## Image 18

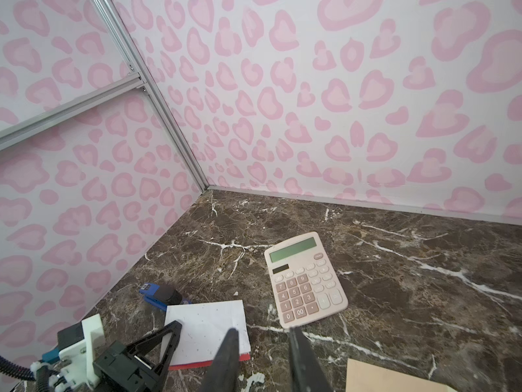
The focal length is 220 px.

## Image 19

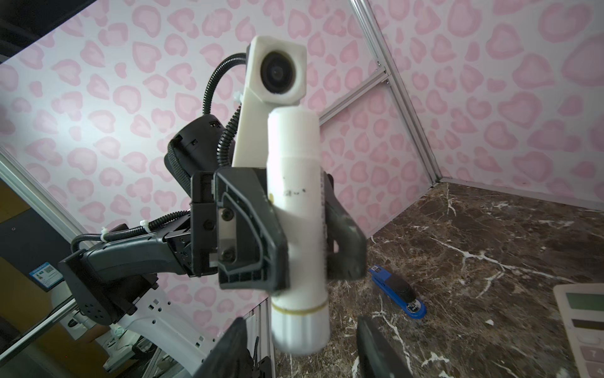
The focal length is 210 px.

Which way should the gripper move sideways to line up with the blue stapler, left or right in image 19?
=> Right
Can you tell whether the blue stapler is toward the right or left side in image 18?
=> Left
